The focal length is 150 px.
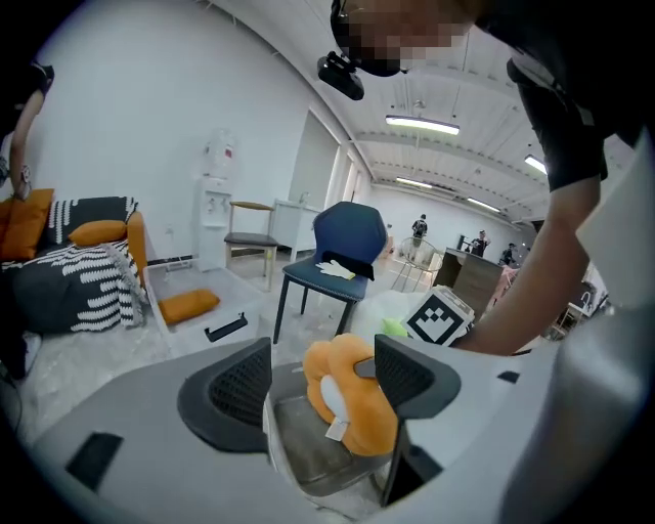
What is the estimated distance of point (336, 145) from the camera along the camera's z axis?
2938 mm

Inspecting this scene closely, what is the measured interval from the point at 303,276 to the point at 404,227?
5.003 metres

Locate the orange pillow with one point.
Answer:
(348,395)

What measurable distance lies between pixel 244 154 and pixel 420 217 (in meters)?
4.959

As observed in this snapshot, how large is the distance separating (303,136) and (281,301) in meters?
2.516

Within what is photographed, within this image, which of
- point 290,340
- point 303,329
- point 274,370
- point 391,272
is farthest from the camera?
point 391,272

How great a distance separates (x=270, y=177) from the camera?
1.789m

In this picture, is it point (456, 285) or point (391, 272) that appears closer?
point (456, 285)

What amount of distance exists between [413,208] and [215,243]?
17.184 ft

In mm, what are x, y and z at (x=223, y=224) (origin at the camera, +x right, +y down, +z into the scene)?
(-898, -341, 1246)

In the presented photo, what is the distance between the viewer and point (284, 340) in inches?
30.66

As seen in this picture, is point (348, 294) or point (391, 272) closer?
point (348, 294)

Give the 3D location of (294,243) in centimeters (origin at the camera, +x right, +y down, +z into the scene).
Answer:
(-38.0, -25.5, 203.6)

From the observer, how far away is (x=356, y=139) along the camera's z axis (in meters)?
3.096

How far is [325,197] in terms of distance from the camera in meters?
3.349

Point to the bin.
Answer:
(302,450)

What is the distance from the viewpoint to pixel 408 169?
399.4 centimetres

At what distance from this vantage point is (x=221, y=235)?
4.240 feet

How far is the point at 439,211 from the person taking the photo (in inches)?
158.67
